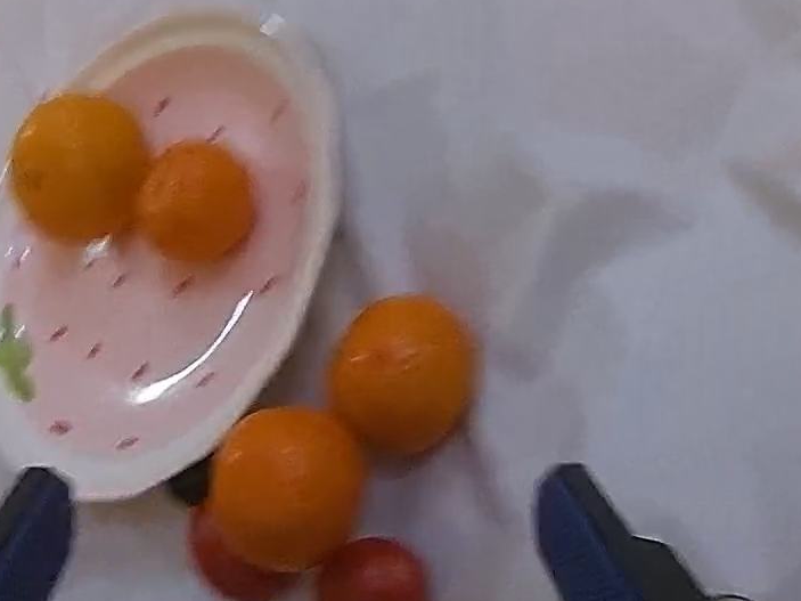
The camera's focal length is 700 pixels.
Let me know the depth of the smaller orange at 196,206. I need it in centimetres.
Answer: about 23.5 cm
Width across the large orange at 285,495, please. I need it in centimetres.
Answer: about 3.9 cm
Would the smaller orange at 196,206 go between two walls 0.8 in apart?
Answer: no
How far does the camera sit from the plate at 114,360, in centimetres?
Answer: about 27.6 cm
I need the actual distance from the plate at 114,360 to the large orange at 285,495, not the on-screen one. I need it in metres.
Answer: about 0.134 m
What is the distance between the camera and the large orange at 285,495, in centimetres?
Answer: about 16.6 cm
